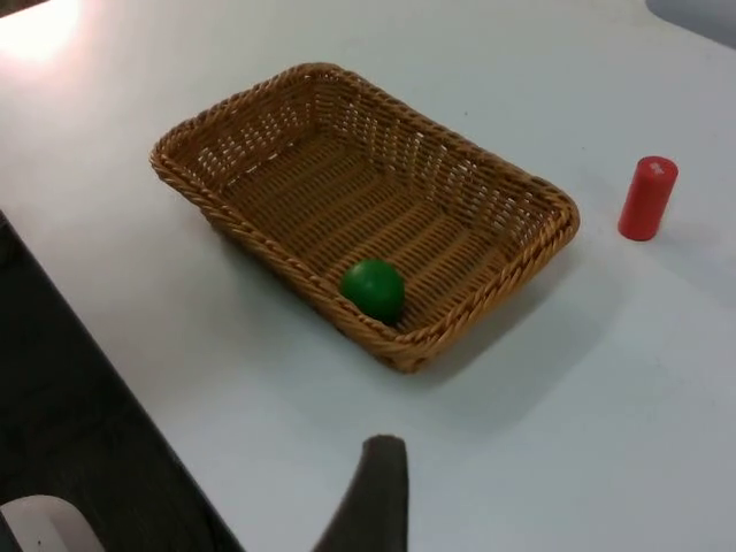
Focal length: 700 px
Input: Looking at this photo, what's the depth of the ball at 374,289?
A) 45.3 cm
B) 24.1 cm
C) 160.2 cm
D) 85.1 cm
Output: A) 45.3 cm
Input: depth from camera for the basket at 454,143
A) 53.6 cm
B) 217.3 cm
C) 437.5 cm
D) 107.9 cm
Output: A) 53.6 cm
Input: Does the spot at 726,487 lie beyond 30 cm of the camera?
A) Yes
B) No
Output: A) Yes
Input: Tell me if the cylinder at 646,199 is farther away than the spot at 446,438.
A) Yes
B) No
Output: A) Yes
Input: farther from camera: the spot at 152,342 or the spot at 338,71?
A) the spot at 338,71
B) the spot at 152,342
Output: A) the spot at 338,71
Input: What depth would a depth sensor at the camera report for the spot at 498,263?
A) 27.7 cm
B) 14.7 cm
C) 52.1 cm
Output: C) 52.1 cm
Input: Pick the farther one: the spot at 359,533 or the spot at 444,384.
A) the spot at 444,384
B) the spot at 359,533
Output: A) the spot at 444,384
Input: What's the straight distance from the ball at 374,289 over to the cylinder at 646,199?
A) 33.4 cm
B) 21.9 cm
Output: B) 21.9 cm
